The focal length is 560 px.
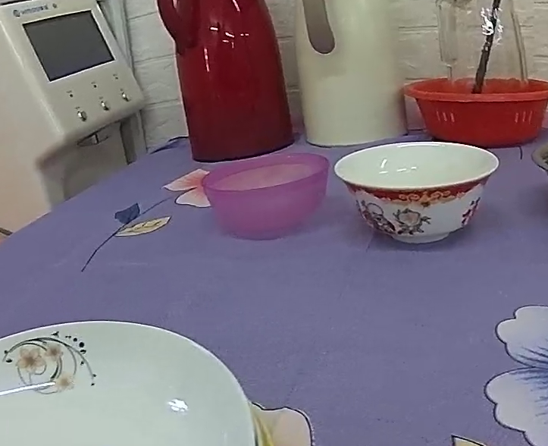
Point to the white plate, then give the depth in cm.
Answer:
[34, 432], 22.0 cm

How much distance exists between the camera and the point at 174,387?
211mm

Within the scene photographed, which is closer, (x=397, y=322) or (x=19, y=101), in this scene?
(x=397, y=322)

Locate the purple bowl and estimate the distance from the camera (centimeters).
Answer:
[265, 193], 40.0 centimeters

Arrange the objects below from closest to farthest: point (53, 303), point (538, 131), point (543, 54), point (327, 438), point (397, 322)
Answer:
point (327, 438) < point (397, 322) < point (53, 303) < point (538, 131) < point (543, 54)

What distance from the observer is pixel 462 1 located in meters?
0.569

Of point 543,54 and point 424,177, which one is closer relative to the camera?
point 424,177

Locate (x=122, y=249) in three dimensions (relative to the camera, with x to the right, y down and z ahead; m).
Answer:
(-0.122, 0.019, 0.446)

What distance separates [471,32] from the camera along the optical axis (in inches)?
23.13

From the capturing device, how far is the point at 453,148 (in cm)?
41.1

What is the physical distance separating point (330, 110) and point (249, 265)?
13.15 inches

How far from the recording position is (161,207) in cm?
53.9

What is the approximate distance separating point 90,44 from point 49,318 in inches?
22.68

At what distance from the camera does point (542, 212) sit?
397mm

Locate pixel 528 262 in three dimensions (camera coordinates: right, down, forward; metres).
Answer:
(0.158, 0.021, 0.326)

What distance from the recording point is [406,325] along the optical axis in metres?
0.283

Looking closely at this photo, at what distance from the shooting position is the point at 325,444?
0.694 ft

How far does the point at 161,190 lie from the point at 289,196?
22.6 cm

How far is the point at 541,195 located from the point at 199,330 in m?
0.301
